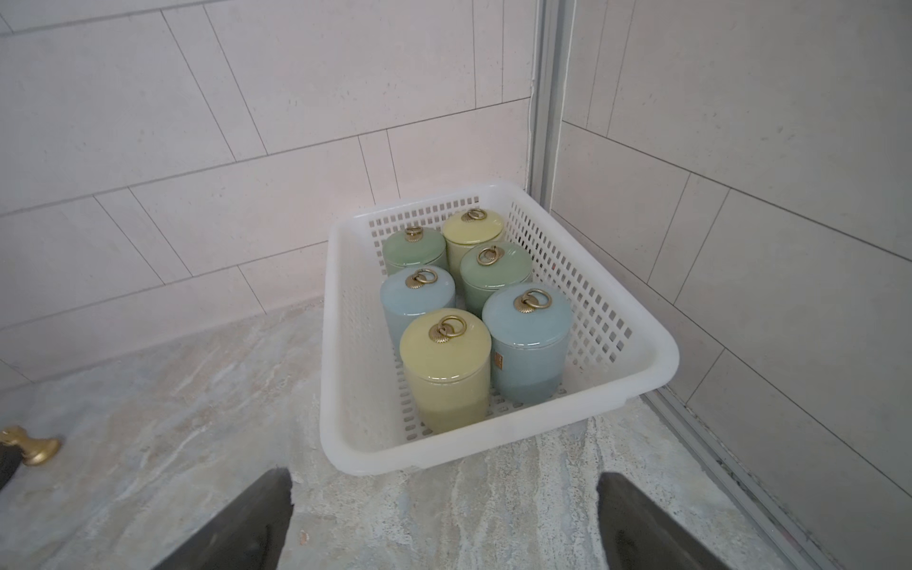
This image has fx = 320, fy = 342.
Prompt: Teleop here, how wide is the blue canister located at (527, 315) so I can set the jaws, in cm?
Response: 6.7 centimeters

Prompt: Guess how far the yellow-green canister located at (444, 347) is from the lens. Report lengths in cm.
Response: 27.1 centimeters

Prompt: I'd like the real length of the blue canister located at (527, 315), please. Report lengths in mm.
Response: 108 millimeters

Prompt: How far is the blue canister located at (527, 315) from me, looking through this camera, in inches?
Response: 11.2 inches

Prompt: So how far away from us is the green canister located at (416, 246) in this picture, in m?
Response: 0.392 meters

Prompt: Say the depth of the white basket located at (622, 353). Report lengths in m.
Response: 0.279 meters

